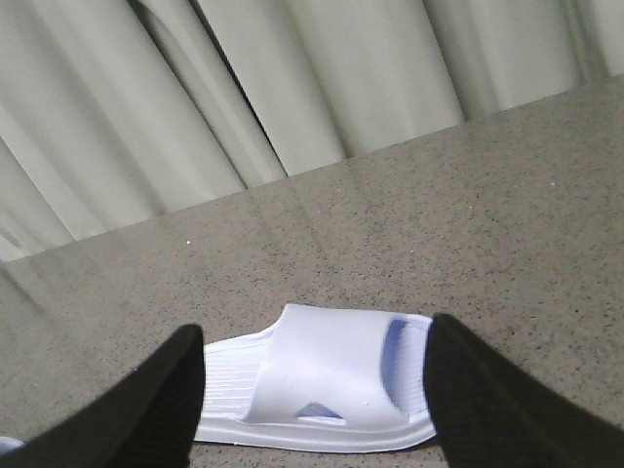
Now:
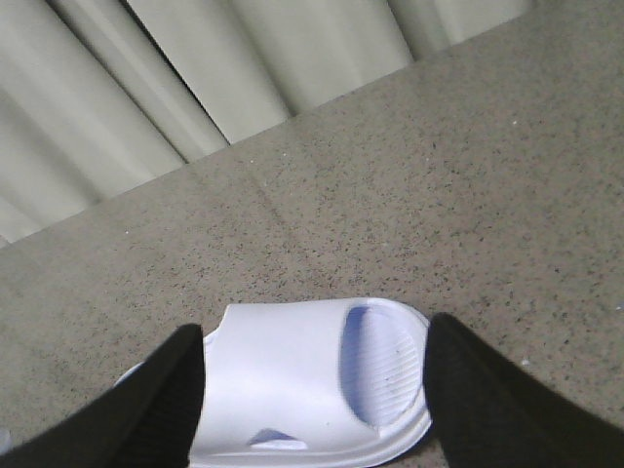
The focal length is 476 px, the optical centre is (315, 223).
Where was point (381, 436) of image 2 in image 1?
[411, 421]
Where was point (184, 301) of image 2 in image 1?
[238, 304]
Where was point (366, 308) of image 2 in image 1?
[405, 322]
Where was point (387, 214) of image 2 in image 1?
[429, 250]
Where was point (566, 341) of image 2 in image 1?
[578, 368]
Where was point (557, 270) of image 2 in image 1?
[576, 311]
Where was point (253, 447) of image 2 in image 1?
[299, 419]
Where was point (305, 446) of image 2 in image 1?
[344, 422]
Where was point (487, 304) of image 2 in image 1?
[513, 333]
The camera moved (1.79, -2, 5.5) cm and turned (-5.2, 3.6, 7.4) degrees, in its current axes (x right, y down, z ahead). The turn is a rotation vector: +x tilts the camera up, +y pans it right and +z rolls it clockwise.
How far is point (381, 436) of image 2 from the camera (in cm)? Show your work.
Match in image 1: (411, 421)
Lens distortion: small
Without the rotation = (411, 421) rotated by (5.2, -3.6, -7.4) degrees = (399, 359)
Shift in y = 359 - 436 = -77 px
Pixels from centre = 359 - 223 = 136 px
Depth = (focal length × move down - pixels from centre × move ahead) / shift = (476 × (-2) - 136 × 5.5) / (-77) = (-952 - 748) / (-77) = -1700 / (-77) = 22.1 cm
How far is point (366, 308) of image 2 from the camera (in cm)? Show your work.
Match in image 1: (405, 322)
Lens distortion: small
Without the rotation = (405, 322) rotated by (5.2, -3.6, -7.4) degrees = (382, 267)
Shift in y = 267 - 308 = -41 px
Pixels from centre = 267 - 223 = 44 px
Depth = (focal length × move down - pixels from centre × move ahead) / shift = (476 × (-2) - 44 × 5.5) / (-41) = (-952 - 242) / (-41) = -1194 / (-41) = 29.1 cm
